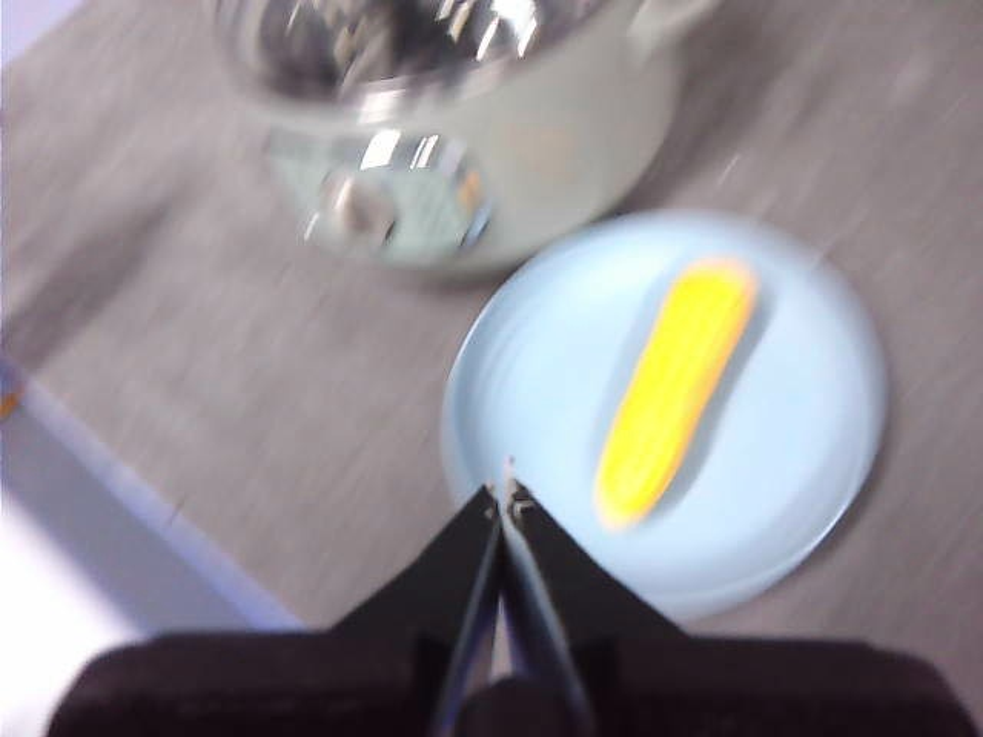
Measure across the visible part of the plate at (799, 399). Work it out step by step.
Physical size: about 19.9 cm
Edge pixels: (490, 301), (855, 494)
Apparent size = sqrt((855 - 490)^2 + (494 - 301)^2) = 413 px
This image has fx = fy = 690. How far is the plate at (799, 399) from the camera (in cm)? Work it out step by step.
Depth = focal length * physical size / apparent size = 690 * 19.9 / 413 = 33.2 cm
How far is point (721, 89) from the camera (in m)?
0.460
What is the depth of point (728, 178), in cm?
42.1
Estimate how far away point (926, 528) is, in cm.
29.7
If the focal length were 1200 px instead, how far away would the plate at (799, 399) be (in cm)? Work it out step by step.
Depth = focal length * physical size / apparent size = 1200 * 19.9 / 413 = 57.8 cm
